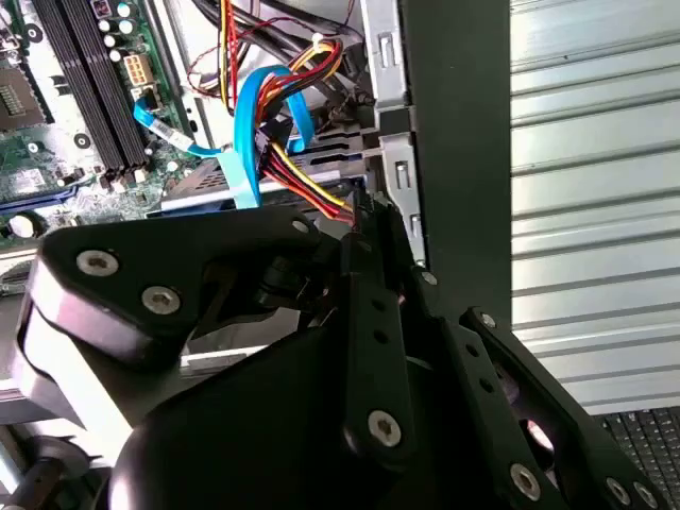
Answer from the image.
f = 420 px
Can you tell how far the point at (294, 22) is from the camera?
Depth: 28.6 cm.
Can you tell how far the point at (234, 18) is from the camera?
Depth: 27.5 cm.
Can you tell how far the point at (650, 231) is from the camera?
Depth: 36.6 cm.
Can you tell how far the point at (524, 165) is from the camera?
Depth: 34.2 cm.
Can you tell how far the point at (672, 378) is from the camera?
Depth: 44.4 cm.
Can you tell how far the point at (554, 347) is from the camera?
Depth: 42.8 cm.
